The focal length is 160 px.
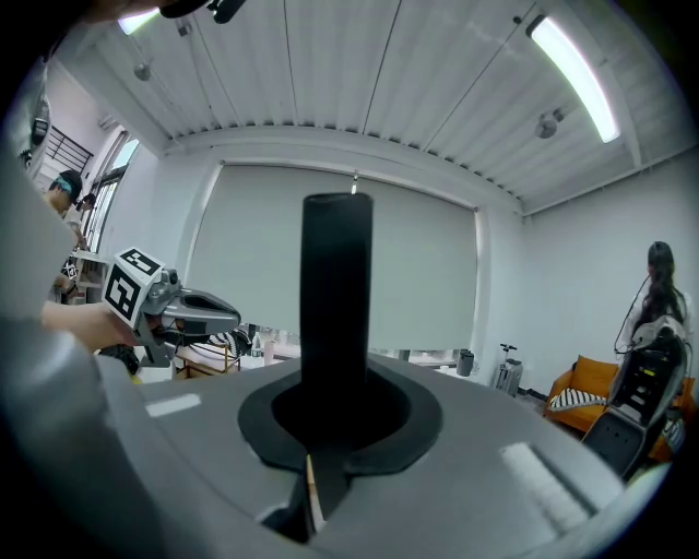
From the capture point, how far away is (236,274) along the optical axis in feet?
4.929

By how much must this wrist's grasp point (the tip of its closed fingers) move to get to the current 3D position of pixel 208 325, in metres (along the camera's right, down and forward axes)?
(-0.181, 0.017, 0.068)

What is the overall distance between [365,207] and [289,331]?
1.674 meters

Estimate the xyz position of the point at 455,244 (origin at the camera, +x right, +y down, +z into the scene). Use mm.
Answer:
(1332, -369, 1827)

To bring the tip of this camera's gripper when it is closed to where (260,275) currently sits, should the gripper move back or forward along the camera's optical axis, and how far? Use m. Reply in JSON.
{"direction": "forward", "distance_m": 1.425}

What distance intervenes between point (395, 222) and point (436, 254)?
60.8 cm

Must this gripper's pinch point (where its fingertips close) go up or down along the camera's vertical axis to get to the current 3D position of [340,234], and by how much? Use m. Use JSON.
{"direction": "up", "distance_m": 0.069}

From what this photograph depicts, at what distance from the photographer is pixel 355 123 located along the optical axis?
1364 mm

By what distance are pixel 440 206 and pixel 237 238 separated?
7.907 ft

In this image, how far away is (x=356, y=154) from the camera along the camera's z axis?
160.1 centimetres

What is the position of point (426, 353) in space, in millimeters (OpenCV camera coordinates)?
(987, 1016, 1868)

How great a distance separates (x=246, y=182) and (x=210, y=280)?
1172 mm

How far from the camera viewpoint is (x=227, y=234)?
5.006 ft

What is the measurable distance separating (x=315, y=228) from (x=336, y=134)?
2.033 meters

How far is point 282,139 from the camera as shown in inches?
55.87

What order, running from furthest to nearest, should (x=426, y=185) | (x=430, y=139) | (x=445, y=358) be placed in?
(x=445, y=358) → (x=426, y=185) → (x=430, y=139)

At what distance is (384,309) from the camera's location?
1.647 m

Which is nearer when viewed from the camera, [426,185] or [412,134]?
[412,134]

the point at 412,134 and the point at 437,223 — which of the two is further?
the point at 437,223

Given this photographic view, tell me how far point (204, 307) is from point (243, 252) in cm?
162.0

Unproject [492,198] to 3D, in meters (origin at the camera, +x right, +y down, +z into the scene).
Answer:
(1.931, -1.020, 1.693)

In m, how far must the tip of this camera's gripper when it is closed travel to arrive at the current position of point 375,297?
1.575

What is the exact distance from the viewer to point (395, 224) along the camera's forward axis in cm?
174.7

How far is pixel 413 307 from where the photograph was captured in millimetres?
1685

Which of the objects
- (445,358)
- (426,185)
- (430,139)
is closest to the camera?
(430,139)

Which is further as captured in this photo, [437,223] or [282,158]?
[437,223]

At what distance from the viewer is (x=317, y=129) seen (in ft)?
4.727
